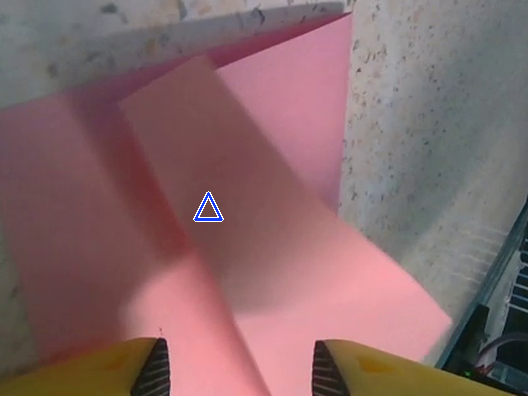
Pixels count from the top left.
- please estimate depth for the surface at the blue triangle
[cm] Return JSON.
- {"value_cm": 10.1}
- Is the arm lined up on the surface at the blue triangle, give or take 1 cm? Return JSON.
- {"value": false}
